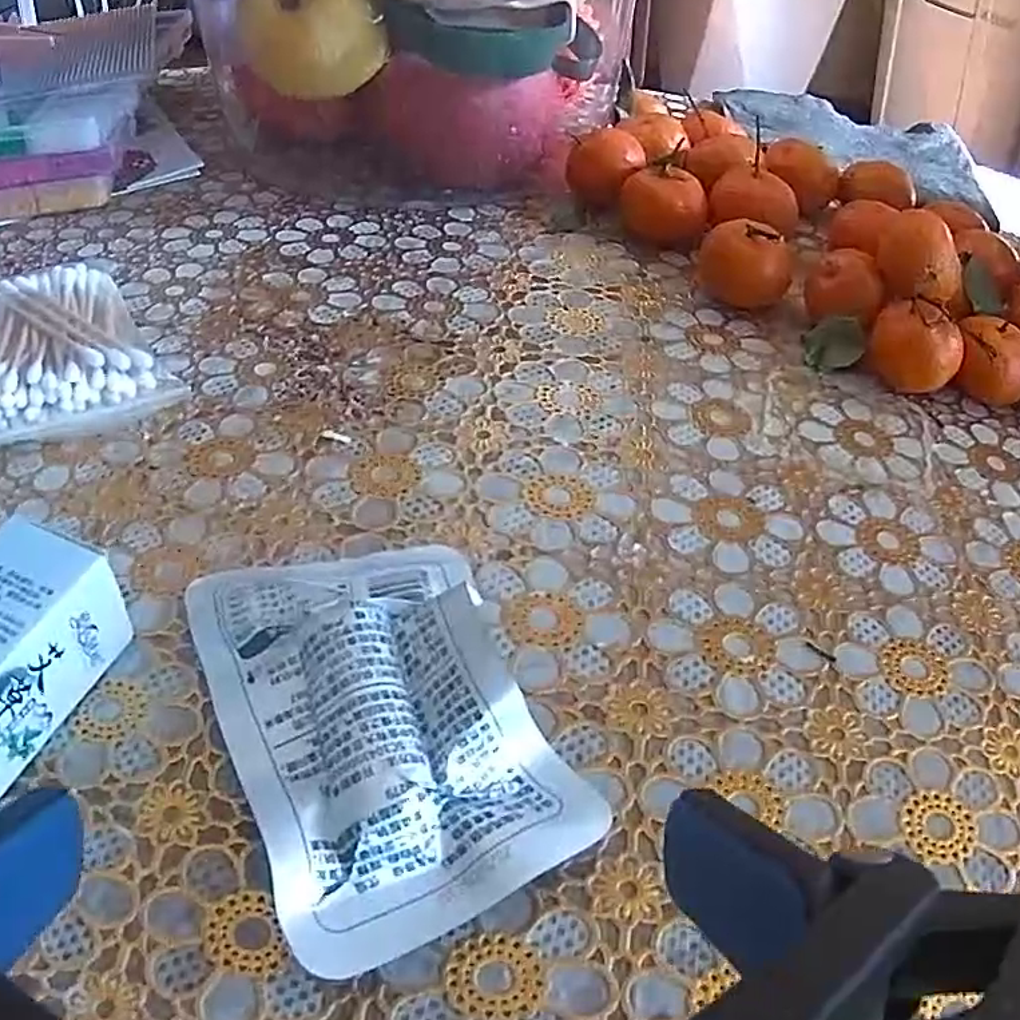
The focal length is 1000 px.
### Measuring how far the white printed sachet near [385, 738] is from the tangerines near [857, 266], with the tape's end hooked on the tangerines near [857, 266], which way does the tape run across the photo: left or right?
Left

### Someone behind the camera has a finger on the tangerines near [857, 266]. Should I tell them to slide it left or right to reach the white printed sachet near [385, 738]?
Left

### With one ping from a sonar on the camera, would it pick up the echo off the white printed sachet near [385, 738] before the one off the tangerines near [857, 266]?
Yes

